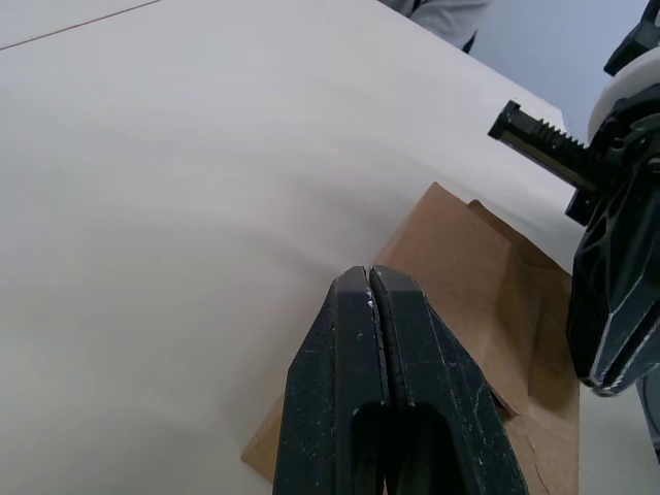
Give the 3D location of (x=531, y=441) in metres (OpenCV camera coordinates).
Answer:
(0.048, 0.046, 0.095)

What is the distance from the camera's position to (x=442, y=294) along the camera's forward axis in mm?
110

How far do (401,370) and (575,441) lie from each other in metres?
0.073

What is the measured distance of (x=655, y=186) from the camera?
0.107 meters

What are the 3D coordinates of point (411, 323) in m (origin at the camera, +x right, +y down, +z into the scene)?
(0.014, 0.013, 0.068)

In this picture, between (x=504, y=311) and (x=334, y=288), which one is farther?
(x=504, y=311)

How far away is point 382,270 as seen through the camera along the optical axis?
8.7 centimetres

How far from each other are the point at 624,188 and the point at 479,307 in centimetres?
5.7

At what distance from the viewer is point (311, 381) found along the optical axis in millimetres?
62

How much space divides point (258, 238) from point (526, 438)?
0.445ft

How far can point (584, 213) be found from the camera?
0.143 metres

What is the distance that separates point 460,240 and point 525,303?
2.7 centimetres

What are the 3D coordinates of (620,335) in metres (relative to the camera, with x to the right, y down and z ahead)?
(0.067, 0.020, 0.092)

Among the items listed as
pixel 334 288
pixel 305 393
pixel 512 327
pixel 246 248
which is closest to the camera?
pixel 305 393

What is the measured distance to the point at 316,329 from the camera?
0.074 meters

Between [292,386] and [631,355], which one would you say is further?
[631,355]

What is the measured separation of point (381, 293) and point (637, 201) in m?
0.081

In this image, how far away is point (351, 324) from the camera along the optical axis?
0.226 feet

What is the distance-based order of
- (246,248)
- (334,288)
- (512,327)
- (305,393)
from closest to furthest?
(305,393) < (334,288) < (512,327) < (246,248)

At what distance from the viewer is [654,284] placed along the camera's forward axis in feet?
0.309

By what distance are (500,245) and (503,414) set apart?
0.062 m

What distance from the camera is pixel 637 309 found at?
9.3 centimetres
